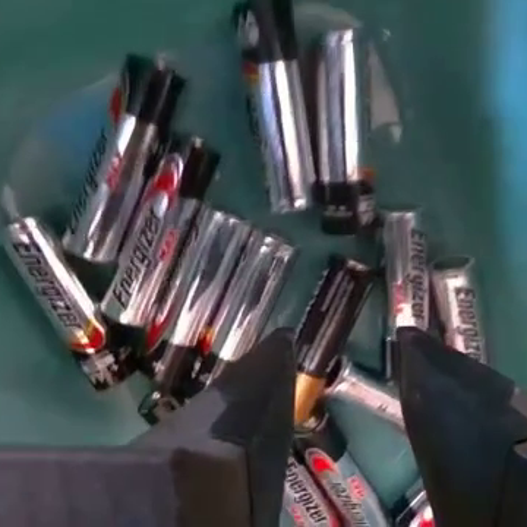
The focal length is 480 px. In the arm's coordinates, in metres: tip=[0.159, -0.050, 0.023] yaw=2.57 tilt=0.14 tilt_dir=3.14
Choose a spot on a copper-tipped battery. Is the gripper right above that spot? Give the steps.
Copper-tipped battery: pixel (343, 287)
Spot straight below the gripper: (341, 326)
Error right in the picture ≈ 0.001 m
Error up in the picture ≈ 0.009 m
Picture right, in the arm's axes = (cos(yaw), sin(yaw)) = (cos(2.57), sin(2.57)) = (-0.841, 0.541)
Picture up, in the arm's axes = (-sin(yaw), cos(yaw)) = (-0.541, -0.841)
Move = error right * picture right + error up * picture up = 0.001 * (-0.841, 0.541) + 0.009 * (-0.541, -0.841) = (-0.006, -0.007) m
Goal = tip + move = (0.159, -0.050) + (-0.006, -0.007) = (0.153, -0.057) m
Distance to move = sqrt((-0.006)^2 + (-0.007)^2) = 0.009 m
Lined up (within 0.02 m)? 0.009 < 0.02, so yes
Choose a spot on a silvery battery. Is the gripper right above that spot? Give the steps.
Silvery battery: pixel (31, 243)
Spot straight below the gripper: (341, 326)
Error right in the picture ≈ -0.075 m
Error up in the picture ≈ 0.023 m
Picture right, in the arm's axes = (cos(yaw), sin(yaw)) = (cos(2.57), sin(2.57)) = (-0.841, 0.541)
Picture up, in the arm's axes = (-sin(yaw), cos(yaw)) = (-0.541, -0.841)
Move = error right * picture right + error up * picture up = -0.075 * (-0.841, 0.541) + 0.023 * (-0.541, -0.841) = (0.051, -0.060) m
Goal = tip + move = (0.159, -0.050) + (0.051, -0.060) = (0.210, -0.110) m
Distance to move = sqrt(0.051^2 + (-0.060)^2) = 0.079 m
Lined up (within 0.02 m)? 0.079 >= 0.02, so no
